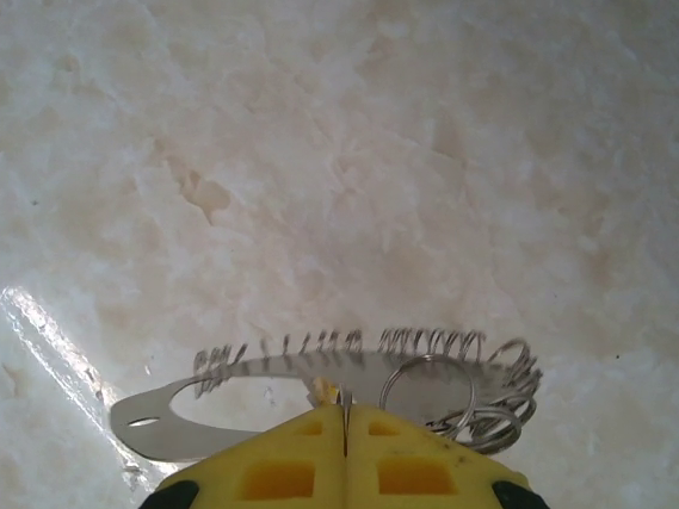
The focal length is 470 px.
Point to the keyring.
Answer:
(368, 373)

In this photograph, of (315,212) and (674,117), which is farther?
(674,117)

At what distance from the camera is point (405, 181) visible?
1.235 ft

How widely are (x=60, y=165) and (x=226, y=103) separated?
0.442 feet

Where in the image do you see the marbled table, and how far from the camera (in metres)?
(321,140), 0.374 metres

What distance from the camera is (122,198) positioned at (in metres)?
0.359

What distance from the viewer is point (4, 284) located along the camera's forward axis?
34.8cm

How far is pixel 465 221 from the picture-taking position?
0.378 metres

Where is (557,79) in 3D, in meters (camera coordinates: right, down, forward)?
(0.185, -0.149, 0.393)

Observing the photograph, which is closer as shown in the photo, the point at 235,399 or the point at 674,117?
the point at 235,399

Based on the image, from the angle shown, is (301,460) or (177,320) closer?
(301,460)

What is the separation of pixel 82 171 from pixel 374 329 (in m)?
0.255

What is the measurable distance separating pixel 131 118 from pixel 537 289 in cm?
34.9

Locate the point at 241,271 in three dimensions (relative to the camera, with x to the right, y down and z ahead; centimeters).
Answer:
(-7.5, 1.3, 36.2)

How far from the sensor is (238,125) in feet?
1.214

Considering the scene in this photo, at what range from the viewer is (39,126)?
14.13 inches

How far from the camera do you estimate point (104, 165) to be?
0.360 meters

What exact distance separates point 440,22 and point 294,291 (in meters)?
0.255

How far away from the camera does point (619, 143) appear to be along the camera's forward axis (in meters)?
0.393
